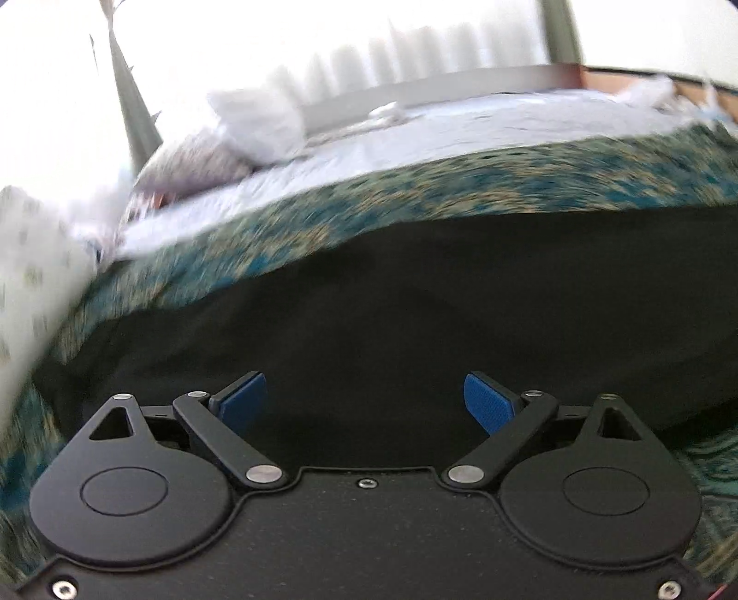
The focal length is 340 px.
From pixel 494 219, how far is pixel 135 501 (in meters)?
0.322

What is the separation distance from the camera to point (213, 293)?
1.078ft

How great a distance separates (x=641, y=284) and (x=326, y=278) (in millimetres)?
250

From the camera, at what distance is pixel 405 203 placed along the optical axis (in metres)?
0.434

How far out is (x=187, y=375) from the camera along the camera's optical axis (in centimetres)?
22.5

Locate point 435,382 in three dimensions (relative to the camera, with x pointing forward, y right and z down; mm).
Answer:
(184, 38, 50)

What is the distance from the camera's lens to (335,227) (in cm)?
42.1

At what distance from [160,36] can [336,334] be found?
1933 mm

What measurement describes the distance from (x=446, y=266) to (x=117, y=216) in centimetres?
163.2

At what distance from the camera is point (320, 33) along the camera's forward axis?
1.278 metres

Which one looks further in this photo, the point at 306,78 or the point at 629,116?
the point at 306,78

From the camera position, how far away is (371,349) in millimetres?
215

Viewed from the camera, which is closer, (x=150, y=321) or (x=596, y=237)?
(x=596, y=237)

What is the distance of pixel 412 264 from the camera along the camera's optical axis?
0.264m

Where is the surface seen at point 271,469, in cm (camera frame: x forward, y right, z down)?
(6.2, -1.9, 3.6)

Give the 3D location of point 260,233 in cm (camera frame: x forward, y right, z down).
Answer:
(47.7, -15.2, -8.3)

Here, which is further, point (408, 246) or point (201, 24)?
point (201, 24)

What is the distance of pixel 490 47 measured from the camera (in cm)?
131.4

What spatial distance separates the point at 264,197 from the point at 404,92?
1.144 metres

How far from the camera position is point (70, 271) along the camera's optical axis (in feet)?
1.527

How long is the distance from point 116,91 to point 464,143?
5.406 feet

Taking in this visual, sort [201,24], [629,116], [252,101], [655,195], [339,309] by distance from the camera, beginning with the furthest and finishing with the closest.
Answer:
[201,24]
[252,101]
[629,116]
[655,195]
[339,309]

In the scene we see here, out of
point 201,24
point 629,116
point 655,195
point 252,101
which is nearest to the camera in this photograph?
point 655,195
